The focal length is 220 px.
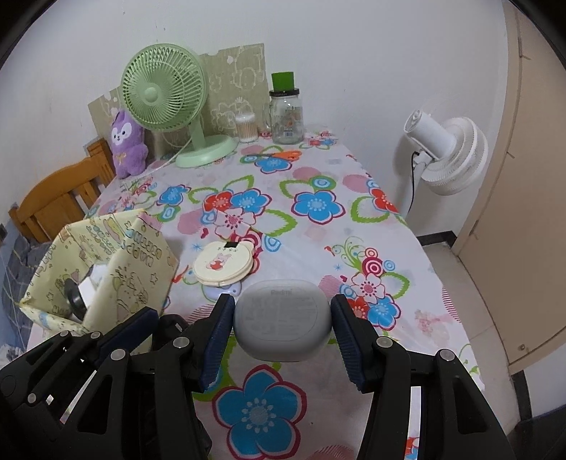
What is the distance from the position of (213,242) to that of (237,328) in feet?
0.697

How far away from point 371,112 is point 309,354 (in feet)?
2.418

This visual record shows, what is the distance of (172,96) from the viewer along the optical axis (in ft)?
1.120

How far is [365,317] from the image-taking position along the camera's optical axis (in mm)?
202

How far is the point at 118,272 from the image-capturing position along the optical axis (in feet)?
0.519

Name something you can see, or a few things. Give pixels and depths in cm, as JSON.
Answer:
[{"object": "grey earbud case", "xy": [282, 315], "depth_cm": 10.4}]

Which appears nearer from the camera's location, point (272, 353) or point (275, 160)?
point (272, 353)

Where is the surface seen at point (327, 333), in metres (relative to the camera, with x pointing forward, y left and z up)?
(0.099, -0.022, -0.050)

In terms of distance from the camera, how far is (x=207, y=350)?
0.071 meters

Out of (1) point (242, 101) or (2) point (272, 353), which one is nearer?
(2) point (272, 353)

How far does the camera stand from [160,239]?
9.24 inches

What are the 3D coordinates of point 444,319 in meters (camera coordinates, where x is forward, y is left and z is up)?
(0.181, -0.177, -0.095)

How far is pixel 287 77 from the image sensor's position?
1.375 ft

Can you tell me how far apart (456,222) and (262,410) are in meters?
1.378

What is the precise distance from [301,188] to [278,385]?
300mm

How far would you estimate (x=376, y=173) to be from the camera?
774mm

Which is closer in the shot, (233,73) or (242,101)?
(233,73)

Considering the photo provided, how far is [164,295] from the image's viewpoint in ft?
0.755
